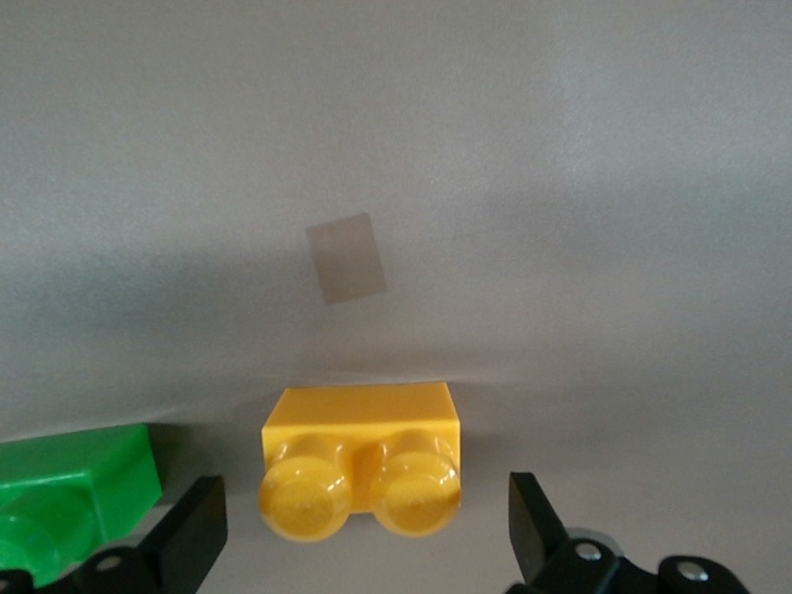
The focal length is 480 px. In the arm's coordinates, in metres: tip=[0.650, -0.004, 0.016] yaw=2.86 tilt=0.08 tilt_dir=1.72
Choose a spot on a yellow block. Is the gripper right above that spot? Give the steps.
Yellow block: at (361, 460)
Where the gripper would land: (369, 483)
Offset right in the image ~ -0.001 m
Offset up in the image ~ 0.015 m
Image right, in the arm's axes = (cos(yaw), sin(yaw)) = (cos(2.86), sin(2.86)) = (-0.961, 0.278)
Image up, in the arm's axes = (-sin(yaw), cos(yaw)) = (-0.278, -0.961)
Move = offset right * image right + offset up * image up = -0.001 * (-0.961, 0.278) + 0.015 * (-0.278, -0.961) = (-0.003, -0.015) m
Target = tip + move = (0.650, -0.004) + (-0.003, -0.015) = (0.647, -0.019) m
Distance to move = sqrt((-0.003)**2 + (-0.015)**2) = 0.015 m
Lined up (within 0.02 m)? 0.015 < 0.02, so yes
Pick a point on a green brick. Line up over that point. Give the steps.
Green brick: at (68, 507)
Where the gripper would land: (369, 483)
Offset right in the image ~ -0.089 m
Offset up in the image ~ 0.006 m (as if seen from straight overhead; perspective puts the point's pixel below the landing spot)
Image right, in the arm's axes = (cos(yaw), sin(yaw)) = (cos(2.86), sin(2.86)) = (-0.961, 0.278)
Image up, in the arm's axes = (-sin(yaw), cos(yaw)) = (-0.278, -0.961)
Move = offset right * image right + offset up * image up = -0.089 * (-0.961, 0.278) + 0.006 * (-0.278, -0.961) = (0.084, -0.031) m
Target = tip + move = (0.650, -0.004) + (0.084, -0.031) = (0.734, -0.035) m
Distance to move = sqrt(0.084**2 + (-0.031)**2) = 0.090 m
Lined up to begin with (within 0.02 m)? 0.090 >= 0.02, so no
